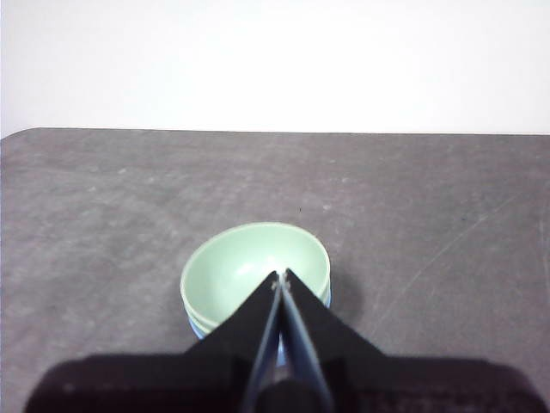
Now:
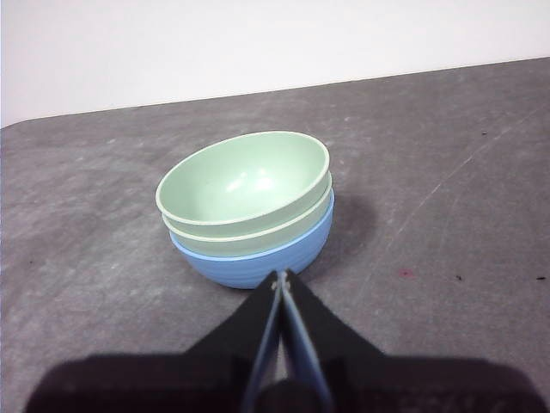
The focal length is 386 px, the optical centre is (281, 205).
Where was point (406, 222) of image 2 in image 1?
[389, 310]
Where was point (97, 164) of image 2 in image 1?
[109, 199]
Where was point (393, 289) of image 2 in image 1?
hidden
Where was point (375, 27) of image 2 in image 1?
[377, 89]
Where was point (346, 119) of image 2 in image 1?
[344, 180]
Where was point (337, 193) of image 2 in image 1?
[331, 267]
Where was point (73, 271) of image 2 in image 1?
[93, 324]
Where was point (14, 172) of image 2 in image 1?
[27, 195]
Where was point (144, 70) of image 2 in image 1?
[156, 98]
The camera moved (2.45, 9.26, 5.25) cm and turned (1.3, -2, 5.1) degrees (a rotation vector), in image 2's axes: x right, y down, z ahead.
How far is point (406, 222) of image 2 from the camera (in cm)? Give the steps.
Match in image 1: (389, 310)
Lens distortion: small
Corrected for the turn = (389, 310) rotated by (-1.3, 2, -5.1) degrees = (414, 310)
Parallax in y = 310 − 222 = 88 px
Pixels from centre = 310 − 205 = 105 px
Depth = (focal length × move down − pixels from centre × move ahead) / parallax = (386 × 9.26 − 105 × 5.25) / 88 = (3574.36 − 551.25) / 88 = 3023.11 / 88 = 34.4 cm
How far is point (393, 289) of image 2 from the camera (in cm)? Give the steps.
Match in image 1: hidden, so can't triangulate
Depth ≈ 28.6 cm
